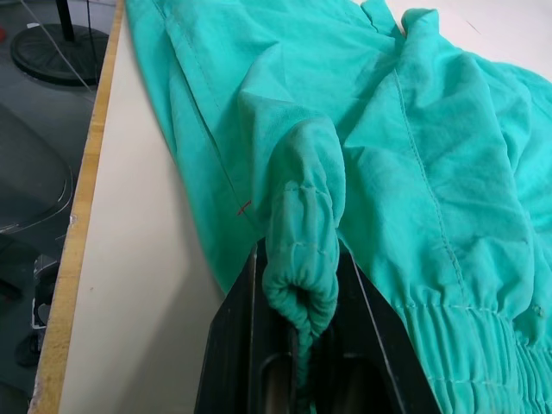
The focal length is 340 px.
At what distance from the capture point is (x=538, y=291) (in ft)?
0.356

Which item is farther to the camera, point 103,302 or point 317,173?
point 103,302

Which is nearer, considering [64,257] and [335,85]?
[64,257]

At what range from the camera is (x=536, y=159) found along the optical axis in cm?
18.1

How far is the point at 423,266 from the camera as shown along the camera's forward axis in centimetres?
9.6

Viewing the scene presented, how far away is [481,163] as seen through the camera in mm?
132

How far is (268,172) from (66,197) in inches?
14.60

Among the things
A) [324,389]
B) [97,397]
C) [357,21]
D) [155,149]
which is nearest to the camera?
[324,389]

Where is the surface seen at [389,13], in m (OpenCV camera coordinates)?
(0.088, -0.148, 0.262)

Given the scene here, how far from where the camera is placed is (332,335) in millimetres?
61

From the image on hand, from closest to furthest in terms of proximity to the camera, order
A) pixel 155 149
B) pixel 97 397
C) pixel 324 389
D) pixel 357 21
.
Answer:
pixel 324 389
pixel 97 397
pixel 155 149
pixel 357 21

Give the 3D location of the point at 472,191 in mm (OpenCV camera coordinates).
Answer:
(71, -4, 123)

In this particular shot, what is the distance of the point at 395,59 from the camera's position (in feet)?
0.701

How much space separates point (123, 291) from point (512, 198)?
140 millimetres

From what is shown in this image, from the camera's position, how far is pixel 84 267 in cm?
11.2

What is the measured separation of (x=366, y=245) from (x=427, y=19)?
0.212 m

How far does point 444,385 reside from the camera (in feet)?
0.249

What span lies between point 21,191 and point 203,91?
282mm

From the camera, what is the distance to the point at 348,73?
19.8 centimetres

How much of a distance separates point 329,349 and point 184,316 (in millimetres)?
66

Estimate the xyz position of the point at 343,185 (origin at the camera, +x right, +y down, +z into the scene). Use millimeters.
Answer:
(17, -5, 87)

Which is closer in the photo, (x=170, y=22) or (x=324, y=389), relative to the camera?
(x=324, y=389)

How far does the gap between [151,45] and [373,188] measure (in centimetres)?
13.6
